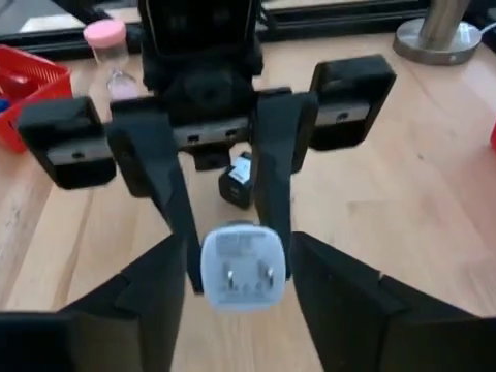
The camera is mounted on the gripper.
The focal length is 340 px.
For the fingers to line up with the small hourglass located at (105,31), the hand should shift 114 millimeters left.
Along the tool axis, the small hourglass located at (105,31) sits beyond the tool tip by 281 millimeters.
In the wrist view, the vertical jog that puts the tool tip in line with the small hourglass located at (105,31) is 86 millimeters up.
